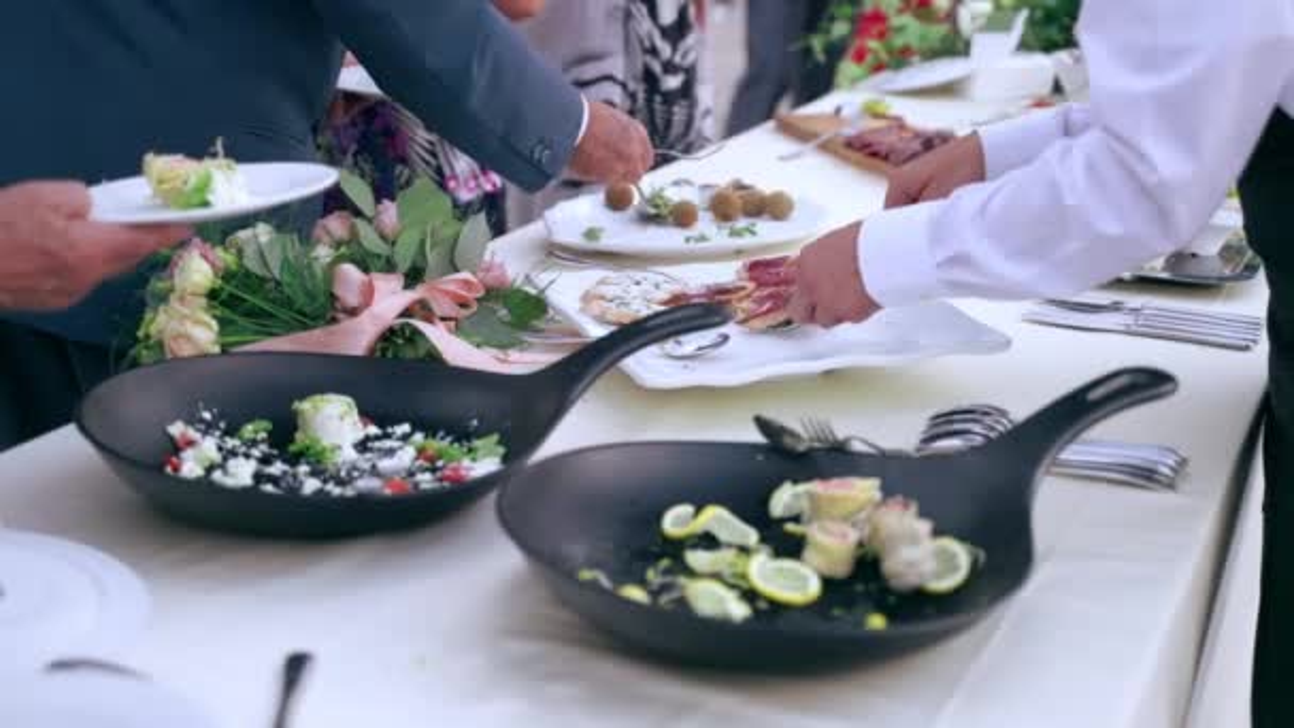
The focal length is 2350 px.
Question: what is distance between the floral bouquet at (345, 288) and the plate of canapes at (684, 220)
I need it in cm. Answer in JSON.
Answer: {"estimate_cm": 55}

Question: Report the depth value at the plate of canapes at (684, 220). I need it in cm. Answer in JSON.
Answer: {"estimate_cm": 218}

Question: am i right that the black cast iron skillet at (741, 477) is further from camera than the white plate at (786, 348)
Answer in JSON.
Answer: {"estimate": false}

Question: what is distance of the pink ribbon at (386, 313) to the camera
I need it in cm. Answer in JSON.
Answer: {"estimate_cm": 168}

Question: For this image, determine the depth of the floral bouquet at (345, 288). I need it in cm. Answer in JSON.
Answer: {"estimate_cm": 170}

Question: Looking at this photo, would you say the spot at (413, 548) is nearer to the camera than the spot at (633, 405)? Answer in JSON.
Answer: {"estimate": true}

